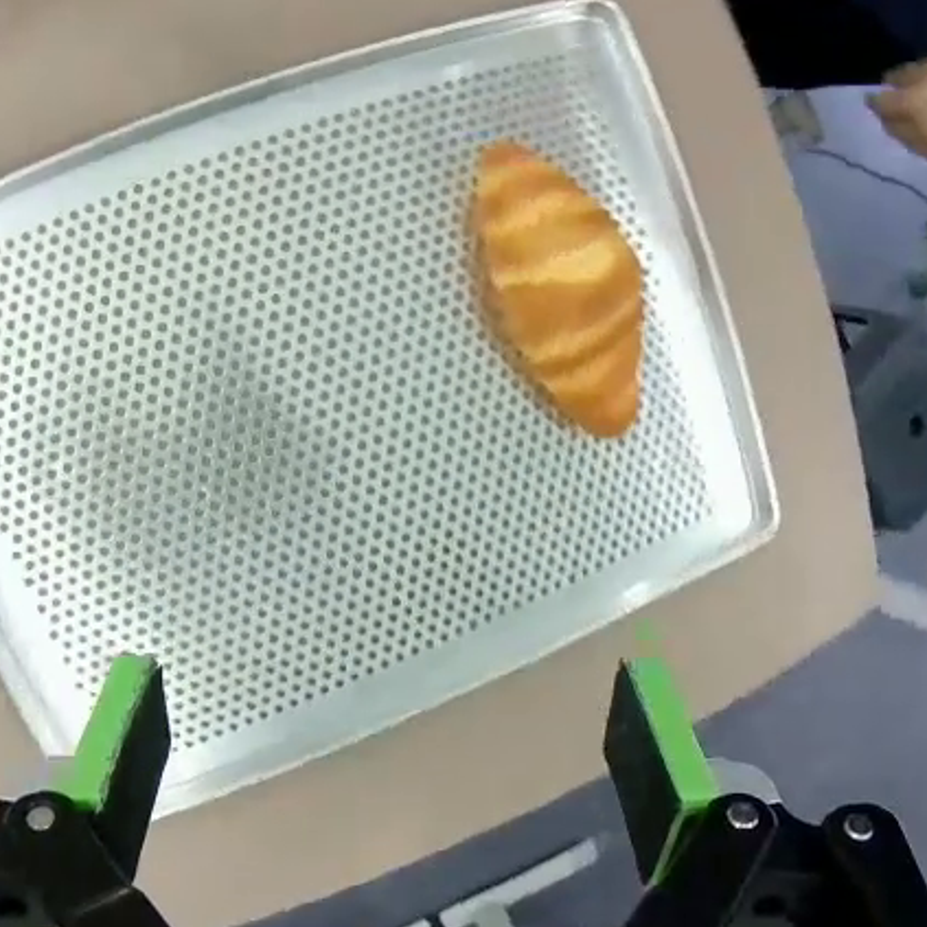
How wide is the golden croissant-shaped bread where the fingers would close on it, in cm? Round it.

7 cm.

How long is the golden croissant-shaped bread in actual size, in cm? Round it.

13 cm.

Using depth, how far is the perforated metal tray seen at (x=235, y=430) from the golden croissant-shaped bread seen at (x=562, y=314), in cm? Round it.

15 cm.

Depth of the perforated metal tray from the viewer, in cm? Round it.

36 cm.

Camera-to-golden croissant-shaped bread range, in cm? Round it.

34 cm.

